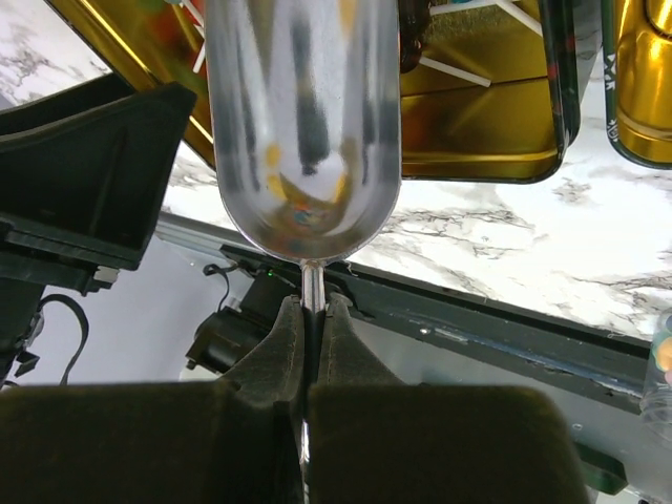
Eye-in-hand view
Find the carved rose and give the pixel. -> Not in the image.
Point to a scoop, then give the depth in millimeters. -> (305, 126), 111 mm
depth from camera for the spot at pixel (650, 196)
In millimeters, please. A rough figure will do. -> 172 mm.
